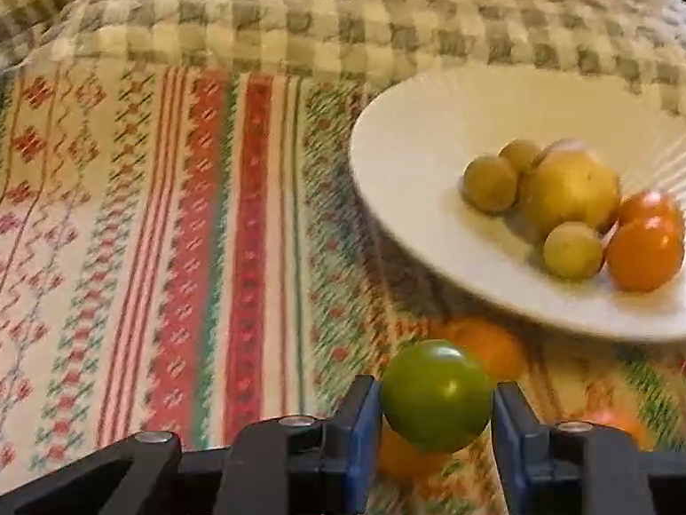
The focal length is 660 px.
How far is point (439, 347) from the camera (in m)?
0.152
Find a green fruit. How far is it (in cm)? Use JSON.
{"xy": [437, 394], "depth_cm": 14.4}
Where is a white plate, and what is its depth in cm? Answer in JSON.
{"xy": [417, 138], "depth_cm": 33.3}
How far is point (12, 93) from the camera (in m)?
0.304
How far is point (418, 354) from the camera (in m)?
0.150
